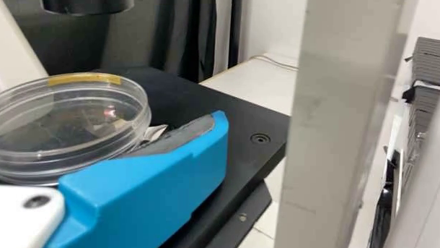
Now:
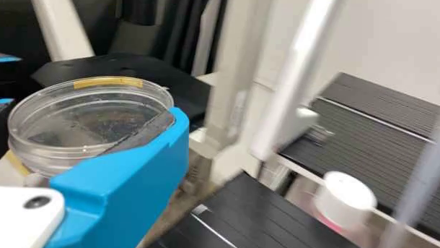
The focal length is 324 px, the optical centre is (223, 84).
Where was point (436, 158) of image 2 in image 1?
out of view
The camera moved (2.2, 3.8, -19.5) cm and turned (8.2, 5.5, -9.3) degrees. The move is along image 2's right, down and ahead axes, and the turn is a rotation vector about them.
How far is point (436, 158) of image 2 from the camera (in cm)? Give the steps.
Match in image 1: out of view, so can't triangulate
Estimated depth ≈ 26.1 cm
